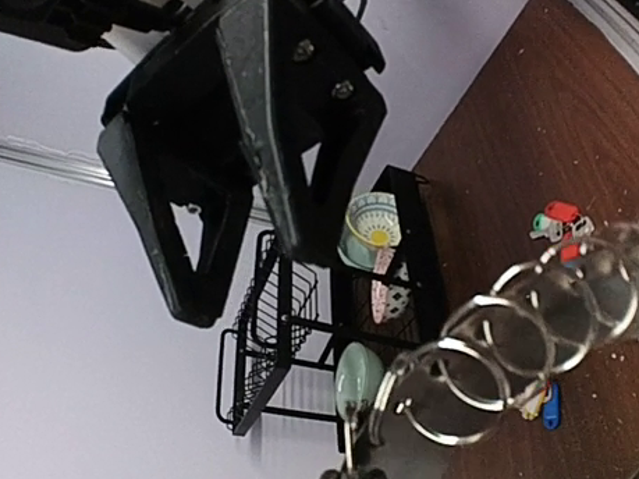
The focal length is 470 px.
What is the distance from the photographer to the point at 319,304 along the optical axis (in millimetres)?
951

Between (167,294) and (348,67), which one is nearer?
(167,294)

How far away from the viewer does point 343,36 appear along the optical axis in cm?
14.9

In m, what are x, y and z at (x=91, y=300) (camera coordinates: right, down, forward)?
(-0.416, 0.108, 0.780)

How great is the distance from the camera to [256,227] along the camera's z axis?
1020 mm

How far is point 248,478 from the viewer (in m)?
0.69

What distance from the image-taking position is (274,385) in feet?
1.67

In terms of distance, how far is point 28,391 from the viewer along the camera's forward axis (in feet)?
2.10

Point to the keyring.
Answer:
(558, 319)

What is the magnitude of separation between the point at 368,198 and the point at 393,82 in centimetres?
20.5

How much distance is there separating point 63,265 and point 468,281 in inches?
27.93

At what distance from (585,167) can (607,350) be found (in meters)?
0.20

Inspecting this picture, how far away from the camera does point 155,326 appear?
0.80m

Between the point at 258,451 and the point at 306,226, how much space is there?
0.72 meters

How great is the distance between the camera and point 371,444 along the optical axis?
0.09 meters

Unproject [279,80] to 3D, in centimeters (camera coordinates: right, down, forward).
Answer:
(-1.1, -4.2, 11.9)

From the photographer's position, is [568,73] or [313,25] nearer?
[313,25]

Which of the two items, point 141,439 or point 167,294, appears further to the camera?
point 141,439
